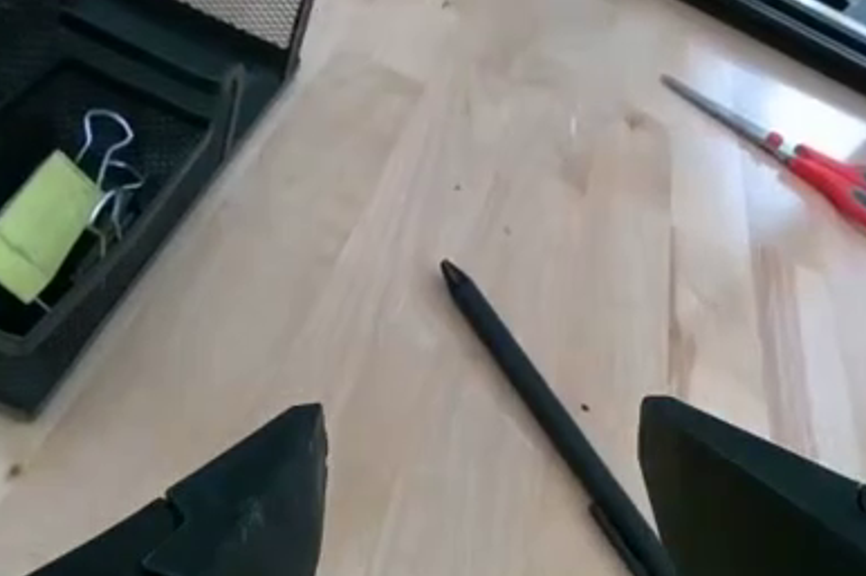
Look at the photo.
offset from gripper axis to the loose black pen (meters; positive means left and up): -0.038, -0.070
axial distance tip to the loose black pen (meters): 0.119
